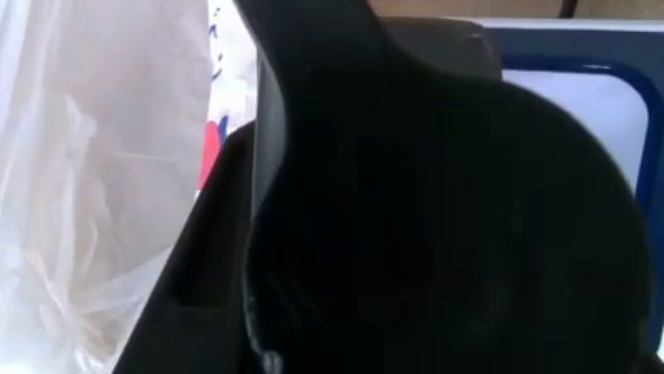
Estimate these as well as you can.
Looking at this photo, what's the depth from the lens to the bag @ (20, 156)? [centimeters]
about 27.7 centimeters
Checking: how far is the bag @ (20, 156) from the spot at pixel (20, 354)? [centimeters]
about 10.1 centimeters
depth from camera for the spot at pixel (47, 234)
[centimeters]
about 28.9 centimeters
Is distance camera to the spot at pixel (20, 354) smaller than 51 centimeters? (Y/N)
Y
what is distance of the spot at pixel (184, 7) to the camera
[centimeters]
about 30.1 centimeters
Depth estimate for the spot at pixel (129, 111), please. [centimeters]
about 31.3 centimeters
